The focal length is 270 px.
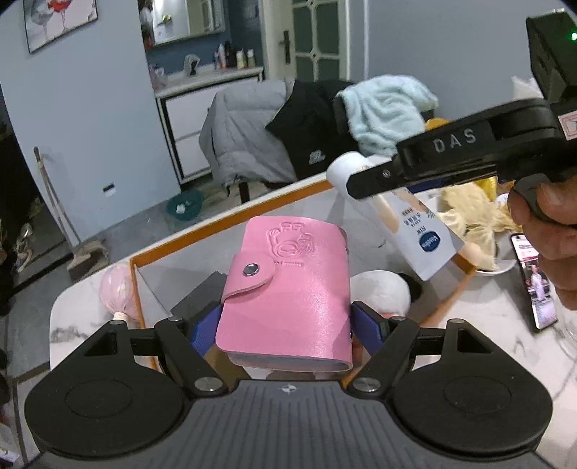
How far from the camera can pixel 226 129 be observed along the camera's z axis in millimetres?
787

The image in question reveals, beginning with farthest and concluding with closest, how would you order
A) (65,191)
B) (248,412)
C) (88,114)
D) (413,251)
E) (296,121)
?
(65,191), (88,114), (296,121), (413,251), (248,412)

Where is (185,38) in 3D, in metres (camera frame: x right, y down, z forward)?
(-0.782, -1.537, 1.504)

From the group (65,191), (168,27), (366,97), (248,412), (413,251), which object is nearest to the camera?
(248,412)

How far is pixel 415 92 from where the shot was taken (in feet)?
1.96

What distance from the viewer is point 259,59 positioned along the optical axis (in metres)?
1.57

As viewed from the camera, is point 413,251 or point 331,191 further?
point 331,191

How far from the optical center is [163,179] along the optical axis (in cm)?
163.1

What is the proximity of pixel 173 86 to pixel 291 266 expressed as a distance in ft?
5.90

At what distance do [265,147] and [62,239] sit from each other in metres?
1.92

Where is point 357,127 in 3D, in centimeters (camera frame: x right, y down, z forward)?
(17.6, -29.2, 63.6)

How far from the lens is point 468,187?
1.342 feet

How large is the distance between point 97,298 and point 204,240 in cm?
24.3

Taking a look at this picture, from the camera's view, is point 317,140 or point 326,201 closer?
point 326,201

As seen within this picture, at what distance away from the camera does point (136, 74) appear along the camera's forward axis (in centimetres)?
112.5

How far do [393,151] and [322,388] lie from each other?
65.4 cm

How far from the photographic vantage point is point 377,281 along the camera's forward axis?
27.2cm

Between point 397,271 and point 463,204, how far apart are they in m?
0.22

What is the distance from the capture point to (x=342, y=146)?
67.3 centimetres

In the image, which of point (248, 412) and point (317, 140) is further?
point (317, 140)

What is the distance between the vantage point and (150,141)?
4.682ft

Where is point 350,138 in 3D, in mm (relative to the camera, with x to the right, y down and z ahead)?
(164, -272, 665)

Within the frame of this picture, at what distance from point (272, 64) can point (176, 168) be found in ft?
3.19
